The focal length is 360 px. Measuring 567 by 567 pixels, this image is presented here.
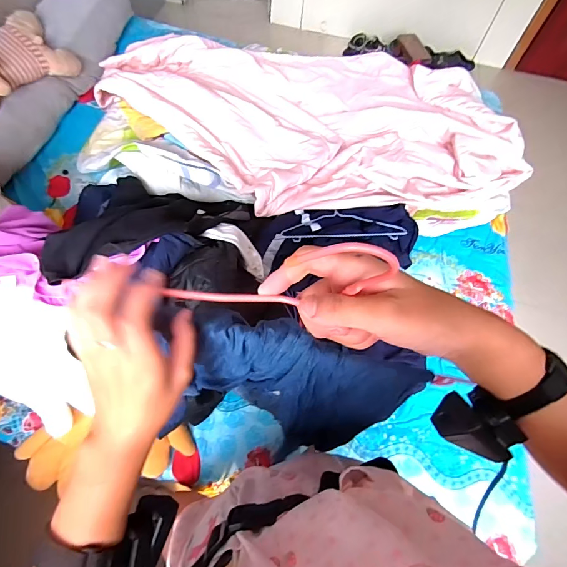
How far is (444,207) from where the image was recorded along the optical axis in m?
1.267

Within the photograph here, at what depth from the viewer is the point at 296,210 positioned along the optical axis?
1212mm

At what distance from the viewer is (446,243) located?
1.263 m

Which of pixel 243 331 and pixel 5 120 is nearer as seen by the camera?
pixel 243 331

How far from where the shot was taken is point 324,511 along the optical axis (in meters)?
0.298

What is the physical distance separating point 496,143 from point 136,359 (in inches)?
58.32

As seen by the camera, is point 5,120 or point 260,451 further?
point 5,120

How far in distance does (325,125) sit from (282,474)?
1323 millimetres

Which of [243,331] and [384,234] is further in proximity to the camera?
[384,234]

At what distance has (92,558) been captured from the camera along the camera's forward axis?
0.263 metres

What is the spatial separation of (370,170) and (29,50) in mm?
1224

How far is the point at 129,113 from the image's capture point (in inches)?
52.55

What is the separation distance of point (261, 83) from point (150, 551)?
60.30 inches

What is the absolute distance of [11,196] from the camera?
1.187 metres

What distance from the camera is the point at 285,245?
1.086 meters

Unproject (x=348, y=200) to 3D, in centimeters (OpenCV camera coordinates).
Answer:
(21.6, -27.8, 122.3)

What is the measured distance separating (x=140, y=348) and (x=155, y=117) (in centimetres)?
127.0

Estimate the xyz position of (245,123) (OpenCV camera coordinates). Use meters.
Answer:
(-0.135, -0.565, 1.295)

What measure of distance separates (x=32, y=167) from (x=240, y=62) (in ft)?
2.904

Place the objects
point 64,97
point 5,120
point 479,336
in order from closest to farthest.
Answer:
point 479,336, point 5,120, point 64,97

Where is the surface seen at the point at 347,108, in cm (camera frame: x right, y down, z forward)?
(24.5, -67.3, 142.1)

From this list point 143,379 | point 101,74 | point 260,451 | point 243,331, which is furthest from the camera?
point 101,74

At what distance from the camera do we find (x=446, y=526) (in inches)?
10.74
